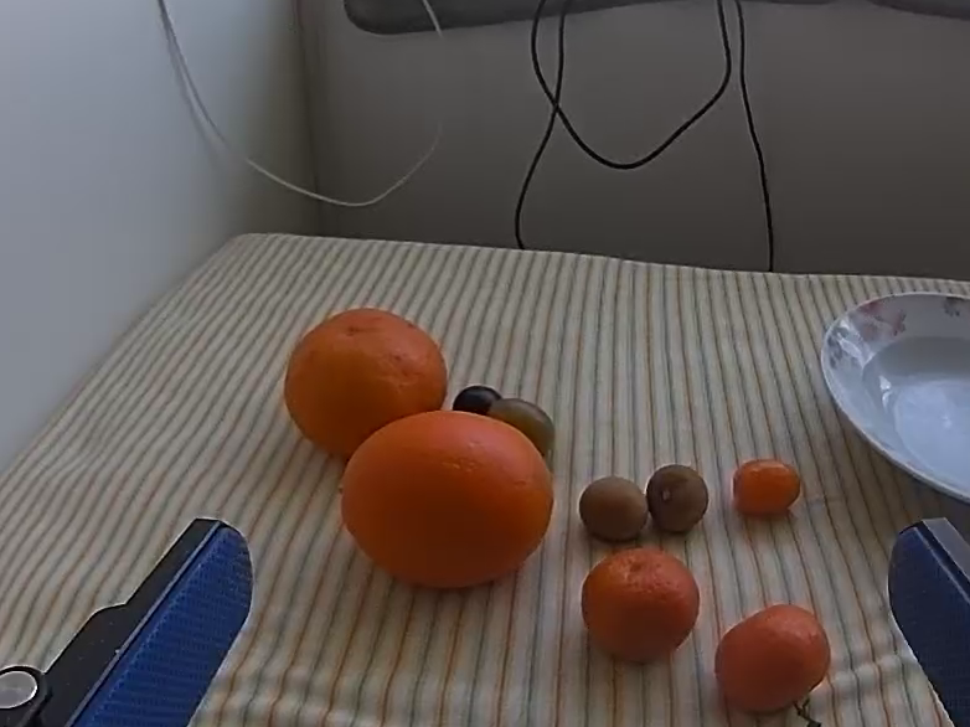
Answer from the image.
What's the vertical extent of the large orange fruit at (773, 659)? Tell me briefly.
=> It stands 0.034 meters high.
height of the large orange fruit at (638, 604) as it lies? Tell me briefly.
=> Its top is 0.031 meters up.
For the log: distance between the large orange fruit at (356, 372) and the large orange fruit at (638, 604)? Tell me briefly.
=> The distance is about 0.151 meters.
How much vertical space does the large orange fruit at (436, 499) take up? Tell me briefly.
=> I'd say 0.057 meters.
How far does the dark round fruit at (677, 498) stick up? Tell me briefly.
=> It's 0.019 meters tall.
